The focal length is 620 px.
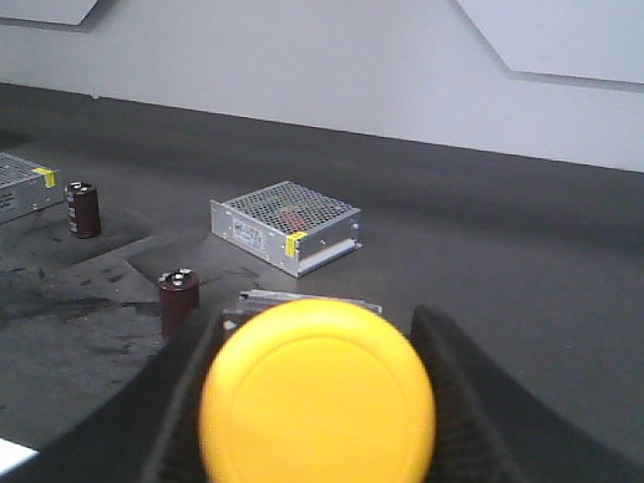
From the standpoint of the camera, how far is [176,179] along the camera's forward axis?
782mm

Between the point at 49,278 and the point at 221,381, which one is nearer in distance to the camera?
the point at 221,381

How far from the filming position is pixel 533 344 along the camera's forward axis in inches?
19.92

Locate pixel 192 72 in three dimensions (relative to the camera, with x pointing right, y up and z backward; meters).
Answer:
(-0.224, 0.292, -1.050)

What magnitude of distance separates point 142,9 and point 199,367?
1.06 m

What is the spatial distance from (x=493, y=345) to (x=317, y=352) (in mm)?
430

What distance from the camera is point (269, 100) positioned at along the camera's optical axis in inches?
40.52

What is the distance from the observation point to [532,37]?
83.5 cm

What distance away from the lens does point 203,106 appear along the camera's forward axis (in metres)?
1.07

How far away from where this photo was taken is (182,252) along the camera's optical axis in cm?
61.3

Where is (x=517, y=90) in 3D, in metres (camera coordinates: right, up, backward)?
(0.287, 0.223, -0.900)

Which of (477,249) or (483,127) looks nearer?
(477,249)

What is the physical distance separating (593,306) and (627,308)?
31 millimetres

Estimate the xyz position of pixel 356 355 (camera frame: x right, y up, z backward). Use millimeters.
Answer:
(5, -18, -99)

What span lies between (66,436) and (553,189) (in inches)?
32.06

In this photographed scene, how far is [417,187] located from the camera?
0.80m

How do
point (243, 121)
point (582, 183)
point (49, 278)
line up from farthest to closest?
1. point (243, 121)
2. point (582, 183)
3. point (49, 278)

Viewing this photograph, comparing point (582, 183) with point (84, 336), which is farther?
point (582, 183)

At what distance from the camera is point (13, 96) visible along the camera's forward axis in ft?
3.60

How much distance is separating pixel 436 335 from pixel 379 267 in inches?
19.70

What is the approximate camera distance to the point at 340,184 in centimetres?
79.0

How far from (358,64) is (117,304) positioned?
0.59m

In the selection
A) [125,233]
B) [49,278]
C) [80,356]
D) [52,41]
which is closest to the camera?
[80,356]
